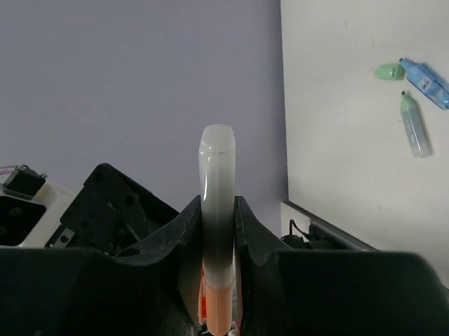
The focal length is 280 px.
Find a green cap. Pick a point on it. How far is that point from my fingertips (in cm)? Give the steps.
Where the fingertips would meet: pixel (219, 201), depth ≈ 14.9 cm
Green cap: pixel (387, 71), depth ≈ 43.4 cm
Ahead = object depth - fingertip depth = 43.4 - 14.9 = 28.5 cm
Right of the fingertips ≈ 25.6 cm
Down from the fingertips ≈ -17.0 cm
Total distance = √(ahead² + right² + down²) = √(28.5² + 25.6² + (-17.0)²) = 41.9 cm
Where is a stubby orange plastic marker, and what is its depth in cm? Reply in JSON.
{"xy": [217, 146], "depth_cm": 10.7}
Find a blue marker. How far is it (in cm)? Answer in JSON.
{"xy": [421, 76], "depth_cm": 37.9}
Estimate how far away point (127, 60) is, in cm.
77.7
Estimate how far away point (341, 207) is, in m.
0.617
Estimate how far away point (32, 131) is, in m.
0.736
